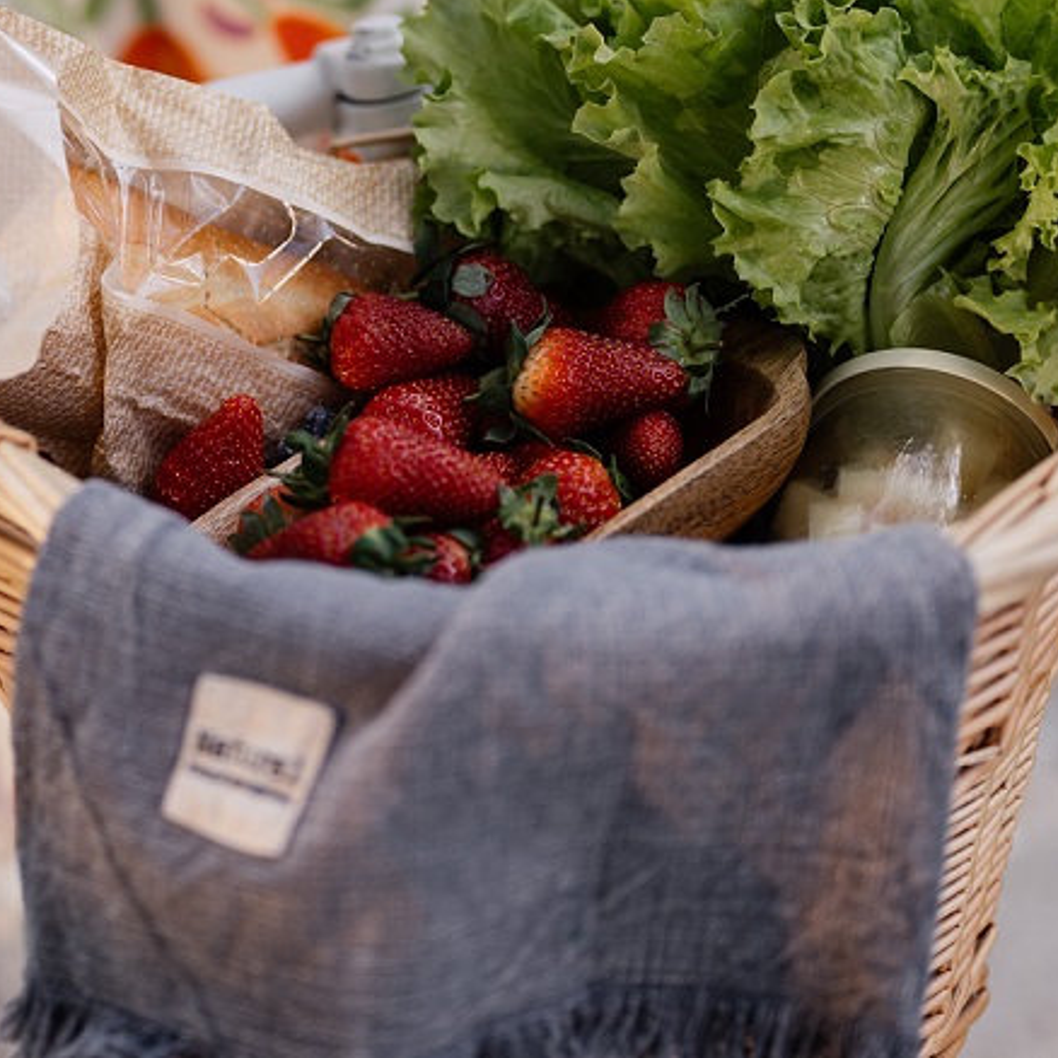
The camera is separated from the spot at <704, 286> by 99.8 cm.
The distance between the lens and the red strawberry at pixel <590, 382> is 94.3 cm.
For the fabric label tag at pixel <247, 764> versus the spot at <873, 361>, the deeper object is the spot at <873, 361>.
The picture puts the metal jar lid at pixel <945, 370> at a depth of 94.4 cm.
Ranking the spot at <897, 571> and the glass jar at pixel <909, 443> by depth, the farther comes out as the glass jar at pixel <909, 443>.
The distance of the red strawberry at pixel <590, 382> from the metal jar lid at pixel <945, 370> is about 10.0 cm.
The z-distance from the camera to the spot at <143, 353> is 96.4 cm.
